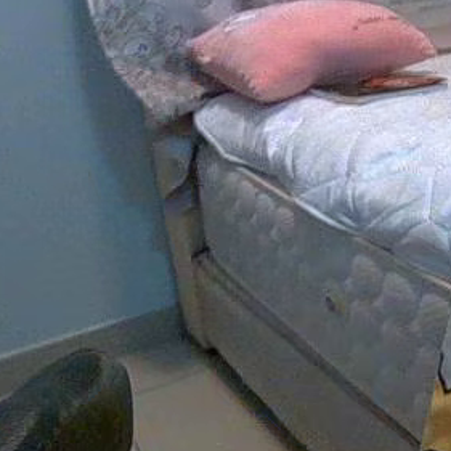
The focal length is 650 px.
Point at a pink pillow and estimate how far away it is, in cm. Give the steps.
Location: (278, 50)
Endpoints: (206, 70), (401, 19)
Apparent span = sqrt((401 - 206)^2 + (70 - 19)^2) = 202 px
Real span ≈ 34.9 cm
Depth = focal length * real span / apparent span = 650 * 34.9 / 202 = 112.3 cm
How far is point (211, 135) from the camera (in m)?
1.116
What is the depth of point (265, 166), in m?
0.973
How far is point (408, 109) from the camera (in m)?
0.927
